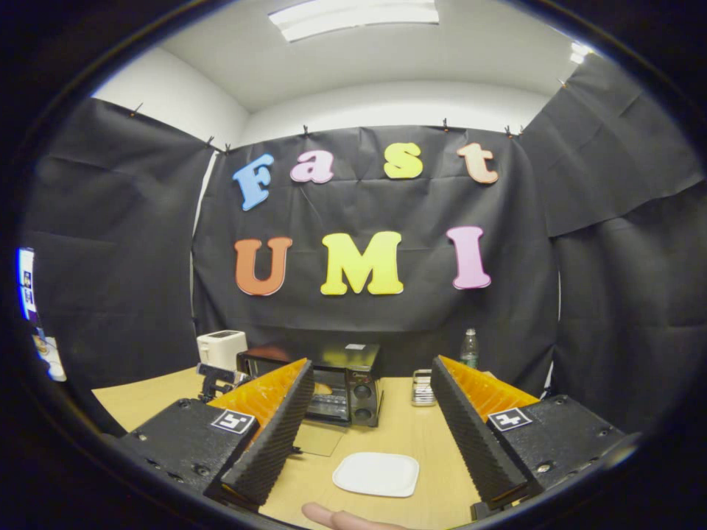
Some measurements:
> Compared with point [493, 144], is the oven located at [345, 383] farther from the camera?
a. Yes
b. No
b.
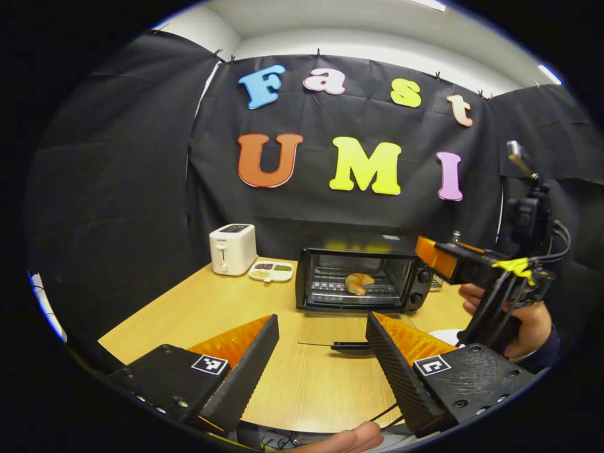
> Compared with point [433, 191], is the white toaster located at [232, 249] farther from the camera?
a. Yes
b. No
b.
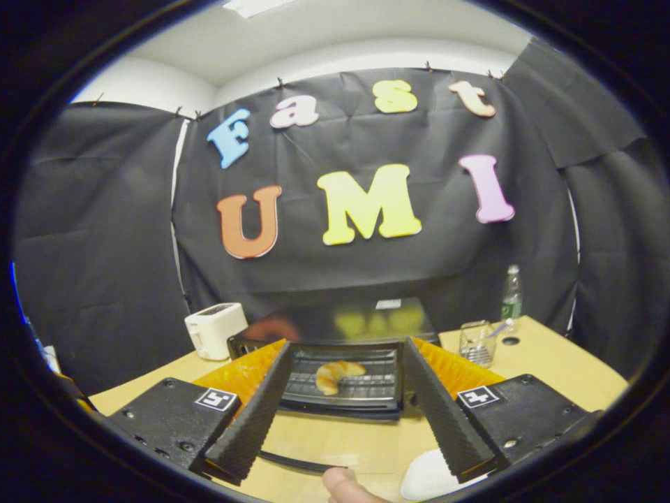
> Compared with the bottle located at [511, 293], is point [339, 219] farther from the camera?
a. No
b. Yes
b.
